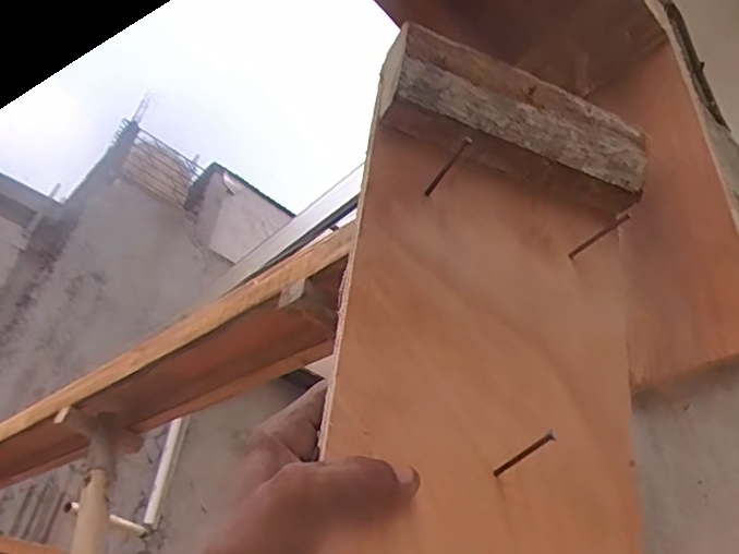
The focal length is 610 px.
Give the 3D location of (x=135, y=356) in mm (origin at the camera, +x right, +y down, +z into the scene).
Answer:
(-507, 171, 1315)

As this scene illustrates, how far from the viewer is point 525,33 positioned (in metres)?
0.566

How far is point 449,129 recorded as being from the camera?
0.360 metres

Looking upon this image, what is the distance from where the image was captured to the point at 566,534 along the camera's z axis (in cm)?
30.6

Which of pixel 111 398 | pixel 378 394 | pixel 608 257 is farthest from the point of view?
pixel 111 398

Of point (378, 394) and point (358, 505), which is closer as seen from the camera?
point (358, 505)

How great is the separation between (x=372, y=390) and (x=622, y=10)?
1.262 ft

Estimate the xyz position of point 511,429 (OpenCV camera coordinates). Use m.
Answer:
(0.075, 0.080, 0.318)

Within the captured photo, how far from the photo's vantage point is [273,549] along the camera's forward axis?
0.242 meters

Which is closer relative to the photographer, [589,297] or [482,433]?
[482,433]

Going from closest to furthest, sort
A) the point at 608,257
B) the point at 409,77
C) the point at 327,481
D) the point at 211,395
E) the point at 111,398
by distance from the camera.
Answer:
the point at 327,481 < the point at 409,77 < the point at 608,257 < the point at 211,395 < the point at 111,398

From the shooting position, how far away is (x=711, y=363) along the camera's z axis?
0.332 meters

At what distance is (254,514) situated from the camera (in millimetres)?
244

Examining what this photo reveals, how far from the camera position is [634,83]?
1.558 ft

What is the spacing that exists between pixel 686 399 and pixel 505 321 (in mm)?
112

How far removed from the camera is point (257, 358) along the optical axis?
121.7 centimetres

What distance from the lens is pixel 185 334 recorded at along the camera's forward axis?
3.651ft

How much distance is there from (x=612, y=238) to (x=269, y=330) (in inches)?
30.64

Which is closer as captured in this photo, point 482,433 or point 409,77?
point 482,433

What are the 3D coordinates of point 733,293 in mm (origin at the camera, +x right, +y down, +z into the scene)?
(204, 9, 339)

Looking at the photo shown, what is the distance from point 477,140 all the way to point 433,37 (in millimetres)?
66

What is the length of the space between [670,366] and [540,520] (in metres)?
0.120
